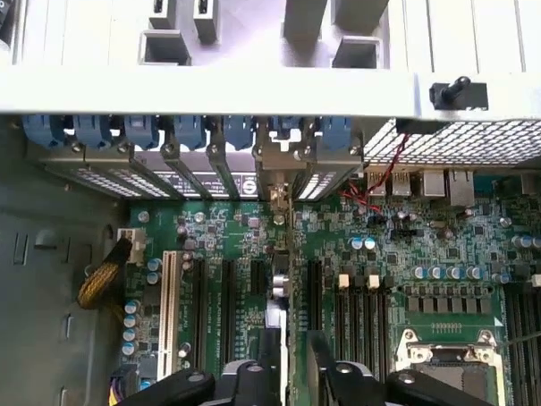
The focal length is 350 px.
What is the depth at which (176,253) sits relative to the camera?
0.244 m

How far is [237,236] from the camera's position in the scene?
260 millimetres

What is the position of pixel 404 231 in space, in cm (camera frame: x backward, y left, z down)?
(-25.2, -9.5, 2.0)

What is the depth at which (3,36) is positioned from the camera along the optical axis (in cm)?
29.7

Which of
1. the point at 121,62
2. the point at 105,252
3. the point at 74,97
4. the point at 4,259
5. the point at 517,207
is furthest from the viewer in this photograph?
the point at 121,62

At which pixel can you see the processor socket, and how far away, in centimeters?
(449,353), 24.8 centimeters

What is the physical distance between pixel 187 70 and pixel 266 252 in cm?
16.5

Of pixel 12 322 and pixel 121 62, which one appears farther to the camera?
pixel 121 62

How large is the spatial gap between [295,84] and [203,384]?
92mm

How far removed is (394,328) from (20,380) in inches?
8.78

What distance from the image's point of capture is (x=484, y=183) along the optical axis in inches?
10.27

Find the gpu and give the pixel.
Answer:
(279, 282)

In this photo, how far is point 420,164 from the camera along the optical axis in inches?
9.14

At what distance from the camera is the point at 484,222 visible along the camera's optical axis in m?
0.265

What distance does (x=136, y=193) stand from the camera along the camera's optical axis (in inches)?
9.31

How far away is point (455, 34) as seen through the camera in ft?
1.040

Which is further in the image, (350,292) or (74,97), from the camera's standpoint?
(350,292)

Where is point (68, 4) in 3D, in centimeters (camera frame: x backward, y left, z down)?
(-31.2, 18.3, -17.9)

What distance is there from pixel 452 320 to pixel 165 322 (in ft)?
0.667
